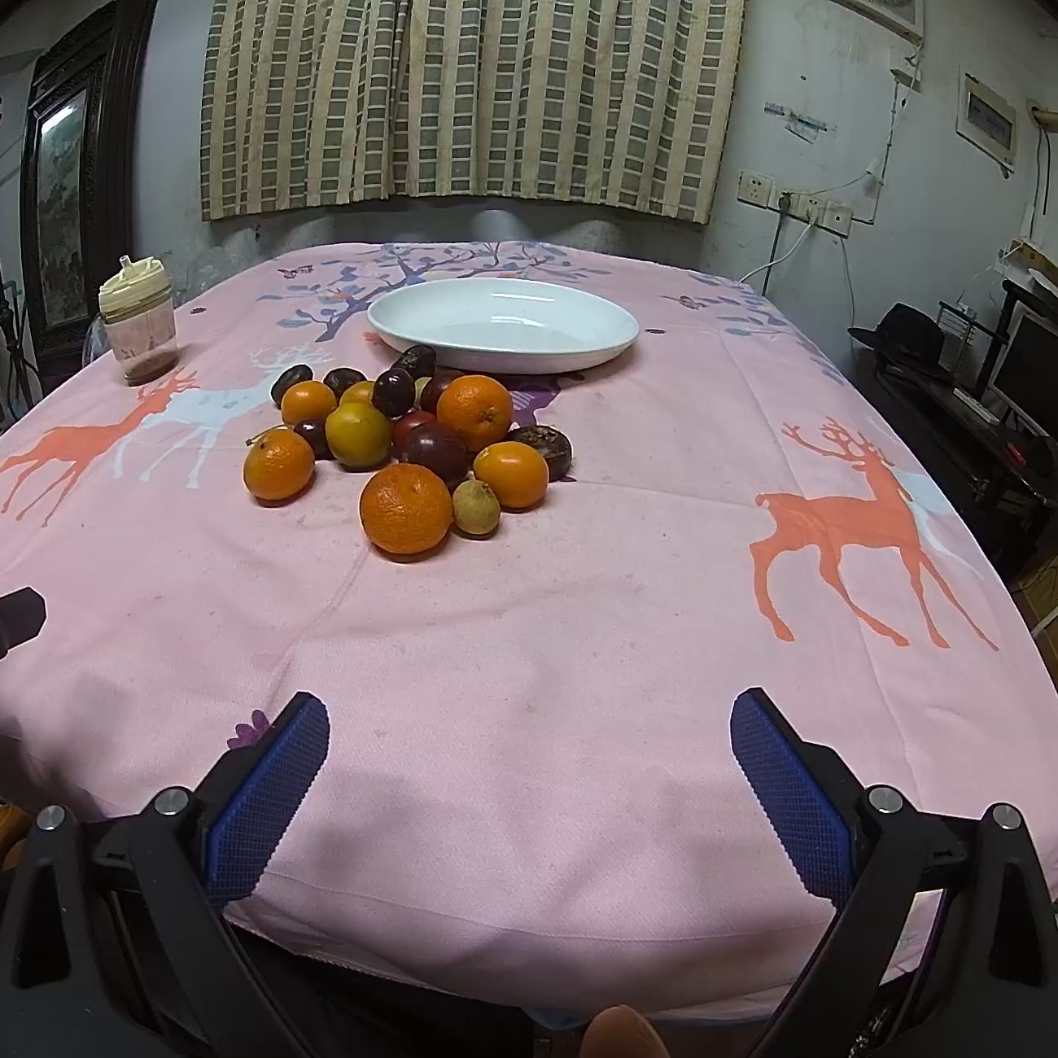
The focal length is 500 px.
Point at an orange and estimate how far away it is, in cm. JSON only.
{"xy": [404, 504], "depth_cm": 21.6}
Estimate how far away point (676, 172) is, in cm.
88.6
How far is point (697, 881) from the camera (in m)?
0.122
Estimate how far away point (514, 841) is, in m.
0.131
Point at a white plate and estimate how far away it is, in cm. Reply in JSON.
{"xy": [481, 321], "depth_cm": 48.2}
